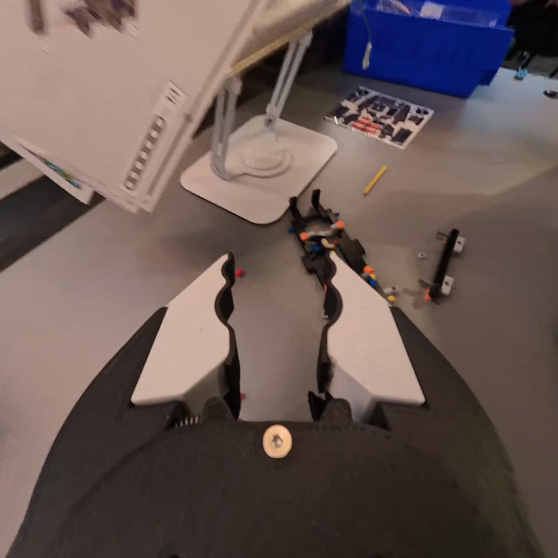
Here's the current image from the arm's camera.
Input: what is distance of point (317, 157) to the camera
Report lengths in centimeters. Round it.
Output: around 37 centimeters
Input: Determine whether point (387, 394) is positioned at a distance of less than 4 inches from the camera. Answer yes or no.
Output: yes
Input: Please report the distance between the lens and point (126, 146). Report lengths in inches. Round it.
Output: around 6 inches
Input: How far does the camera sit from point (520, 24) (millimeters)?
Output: around 1366 millimeters
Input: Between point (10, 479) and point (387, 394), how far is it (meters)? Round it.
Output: around 0.29 meters
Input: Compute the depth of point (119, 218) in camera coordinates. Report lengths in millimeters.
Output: around 311 millimeters
